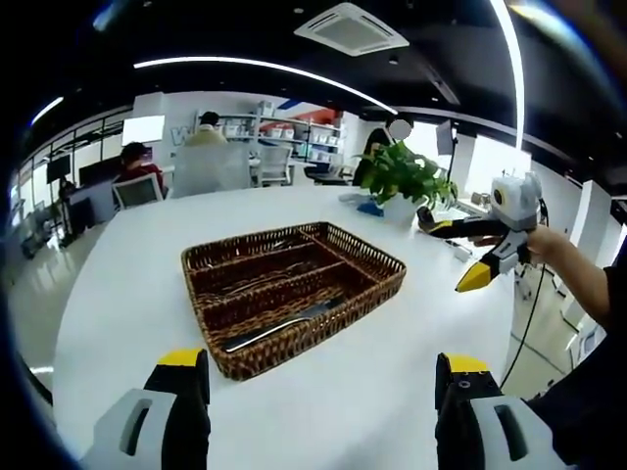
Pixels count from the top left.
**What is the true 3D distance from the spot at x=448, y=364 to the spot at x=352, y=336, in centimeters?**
20.1 cm

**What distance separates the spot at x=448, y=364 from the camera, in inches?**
3.1 in

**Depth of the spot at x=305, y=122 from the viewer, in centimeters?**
429.3 cm

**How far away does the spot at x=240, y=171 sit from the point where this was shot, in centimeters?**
108.7 cm

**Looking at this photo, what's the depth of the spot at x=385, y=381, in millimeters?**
208 mm

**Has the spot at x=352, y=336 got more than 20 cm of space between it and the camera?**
Yes

